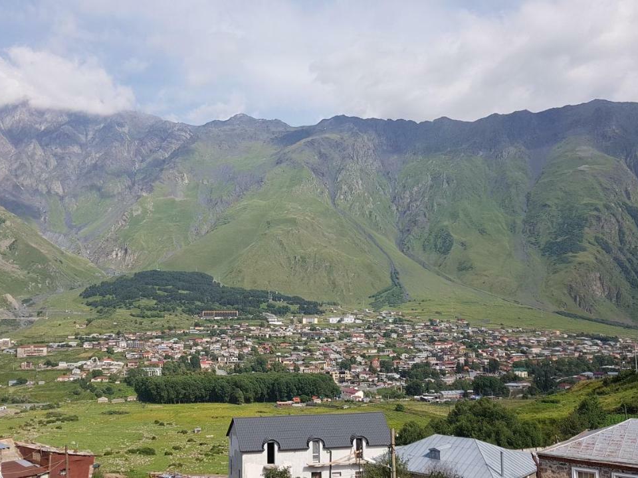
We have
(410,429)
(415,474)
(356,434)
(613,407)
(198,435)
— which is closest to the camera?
(415,474)

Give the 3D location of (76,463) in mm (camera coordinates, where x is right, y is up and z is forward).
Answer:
(-14246, -13227, 37177)

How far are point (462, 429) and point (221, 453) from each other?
24112mm

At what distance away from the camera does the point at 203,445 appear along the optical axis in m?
68.3

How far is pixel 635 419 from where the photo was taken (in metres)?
29.6

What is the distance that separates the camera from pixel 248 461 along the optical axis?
41.2m

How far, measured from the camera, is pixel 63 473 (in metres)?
35.4

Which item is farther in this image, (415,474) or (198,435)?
(198,435)

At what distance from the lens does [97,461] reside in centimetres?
5506

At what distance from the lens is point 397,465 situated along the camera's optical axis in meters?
32.4

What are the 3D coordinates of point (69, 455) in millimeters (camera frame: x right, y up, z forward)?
(-14700, -12779, 37213)

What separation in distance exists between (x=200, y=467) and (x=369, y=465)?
2219 cm

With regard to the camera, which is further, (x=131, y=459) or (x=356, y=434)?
(x=131, y=459)

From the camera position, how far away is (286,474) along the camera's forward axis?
3951cm

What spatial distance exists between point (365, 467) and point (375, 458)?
4049mm

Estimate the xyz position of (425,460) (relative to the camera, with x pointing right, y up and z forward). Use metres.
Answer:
(6.03, -12.69, 37.40)

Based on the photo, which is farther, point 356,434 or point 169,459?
point 169,459

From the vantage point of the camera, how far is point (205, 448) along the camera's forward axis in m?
66.0

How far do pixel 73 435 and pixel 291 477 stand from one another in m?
45.7

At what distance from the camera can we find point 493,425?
51.5m

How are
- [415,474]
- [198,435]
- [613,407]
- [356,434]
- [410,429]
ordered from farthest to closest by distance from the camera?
[198,435] → [613,407] → [410,429] → [356,434] → [415,474]

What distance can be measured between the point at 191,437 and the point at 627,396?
1899 inches

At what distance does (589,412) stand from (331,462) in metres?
27.6
